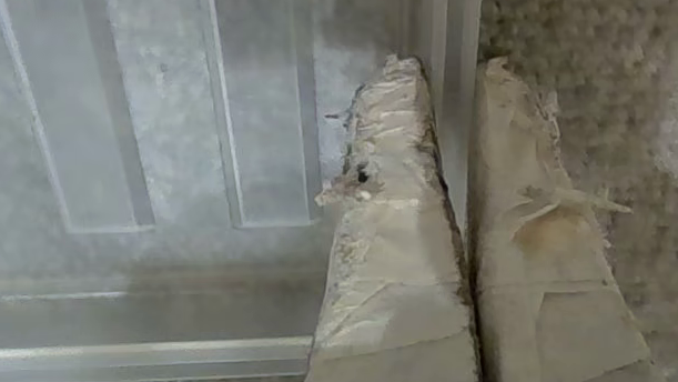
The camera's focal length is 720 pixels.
> what's the real distance the spot at pixel (x=248, y=162) to the spot at pixel (x=251, y=84)
a) 0.058 m
b) 0.107 m
c) 0.032 m
d) 0.017 m
d) 0.017 m
> what's the real distance the spot at pixel (x=30, y=239) to the spot at pixel (x=92, y=49)
a) 0.073 m
b) 0.047 m
b) 0.047 m
> what's the real distance the spot at pixel (x=586, y=99) to the spot at pixel (x=176, y=158)
a) 0.121 m
b) 0.078 m
b) 0.078 m
> Can you see whether the spot at pixel (x=586, y=99) or the spot at pixel (x=176, y=158) is farther from the camera?
a) the spot at pixel (x=586, y=99)
b) the spot at pixel (x=176, y=158)
b) the spot at pixel (x=176, y=158)
